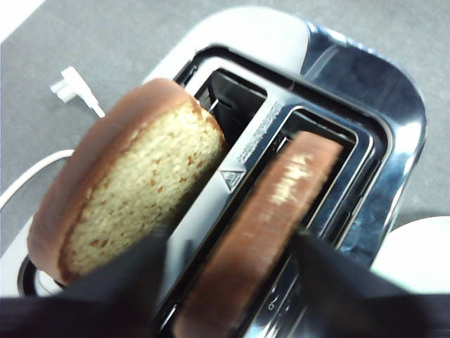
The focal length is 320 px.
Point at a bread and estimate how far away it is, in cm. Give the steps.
Position in the image: (133, 176)
Opposite edges: (60, 282), (188, 95)
Size in pixels = √((188 - 60)² + (282 - 95)²) = 227 px
Physical size ≈ 10.4 cm
Depth = focal length × physical size / size in pixels = 320 × 10.4 / 227 = 14.7 cm
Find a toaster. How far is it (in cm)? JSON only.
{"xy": [275, 75], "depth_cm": 19.4}
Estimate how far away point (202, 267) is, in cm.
13.3
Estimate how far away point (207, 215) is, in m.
0.167
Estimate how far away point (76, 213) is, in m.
0.135
